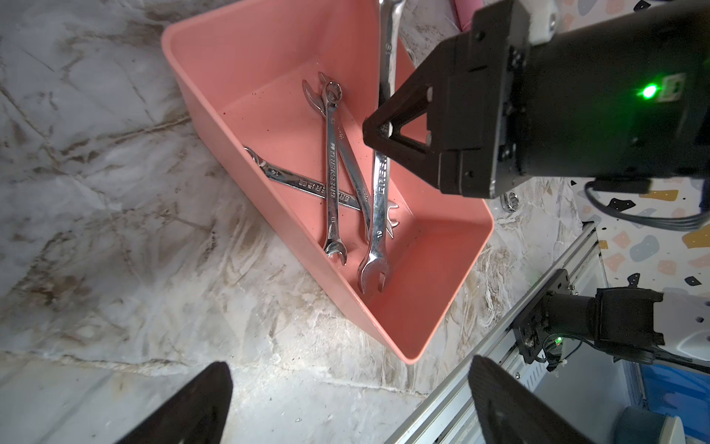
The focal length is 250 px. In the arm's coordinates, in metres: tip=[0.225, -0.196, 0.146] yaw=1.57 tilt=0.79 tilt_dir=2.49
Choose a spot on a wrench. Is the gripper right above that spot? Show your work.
Wrench: pixel (381, 199)
Where the gripper would land: (268, 315)
Gap right in the picture ≈ 0.076 m
Gap up in the picture ≈ 0.089 m
Picture right, in the arm's axes = (cos(yaw), sin(yaw)) = (cos(1.57), sin(1.57)) = (0.001, 1.000)
Picture up, in the arm's axes = (-sin(yaw), cos(yaw)) = (-1.000, 0.001)
Move = gap right * picture right + gap up * picture up = 0.076 * (0.001, 1.000) + 0.089 * (-1.000, 0.001) = (-0.089, 0.076) m
Goal = tip + move = (0.225, -0.196) + (-0.089, 0.076) = (0.136, -0.120) m
Distance to move = sqrt((-0.089)^2 + 0.076^2) = 0.117 m
Lined up (within 0.02 m)? 0.117 >= 0.02, so no
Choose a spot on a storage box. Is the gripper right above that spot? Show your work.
Storage box: pixel (237, 66)
Where the gripper would land: (268, 315)
Gap right in the picture ≈ -0.039 m
Gap up in the picture ≈ 0.165 m
Picture right, in the arm's axes = (cos(yaw), sin(yaw)) = (cos(1.57), sin(1.57)) = (0.001, 1.000)
Picture up, in the arm's axes = (-sin(yaw), cos(yaw)) = (-1.000, 0.001)
Move = gap right * picture right + gap up * picture up = -0.039 * (0.001, 1.000) + 0.165 * (-1.000, 0.001) = (-0.165, -0.039) m
Goal = tip + move = (0.225, -0.196) + (-0.165, -0.039) = (0.060, -0.235) m
Distance to move = sqrt((-0.165)^2 + (-0.039)^2) = 0.170 m
Lined up (within 0.02 m)? 0.170 >= 0.02, so no
